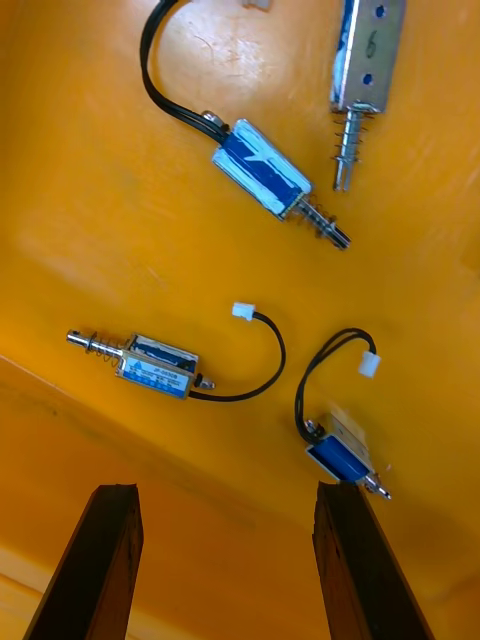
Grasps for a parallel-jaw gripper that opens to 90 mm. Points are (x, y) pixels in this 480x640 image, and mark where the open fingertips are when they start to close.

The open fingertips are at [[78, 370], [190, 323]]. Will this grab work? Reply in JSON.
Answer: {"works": false, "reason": "slips"}

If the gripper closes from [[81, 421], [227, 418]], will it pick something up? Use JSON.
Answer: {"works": false, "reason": "misses"}

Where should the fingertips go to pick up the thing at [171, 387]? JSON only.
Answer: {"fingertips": [[125, 384], [145, 313]]}

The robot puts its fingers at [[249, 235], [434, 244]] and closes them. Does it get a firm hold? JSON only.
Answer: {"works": false, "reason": "slips"}

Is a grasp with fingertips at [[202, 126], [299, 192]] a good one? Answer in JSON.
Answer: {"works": false, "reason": "too_narrow"}

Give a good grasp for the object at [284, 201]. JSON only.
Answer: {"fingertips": [[214, 203], [294, 111]]}

